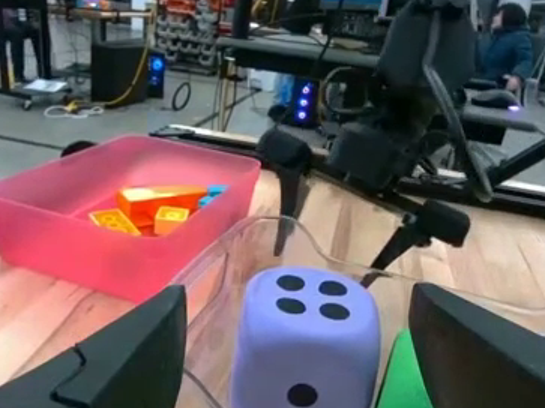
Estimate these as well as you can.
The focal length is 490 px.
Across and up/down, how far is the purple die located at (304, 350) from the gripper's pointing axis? 0.014 meters to the right; 0.102 meters down
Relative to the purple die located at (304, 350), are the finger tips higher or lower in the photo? higher
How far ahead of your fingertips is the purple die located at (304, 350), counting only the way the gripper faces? approx. 0.128 meters
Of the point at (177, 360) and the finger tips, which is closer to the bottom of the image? the point at (177, 360)
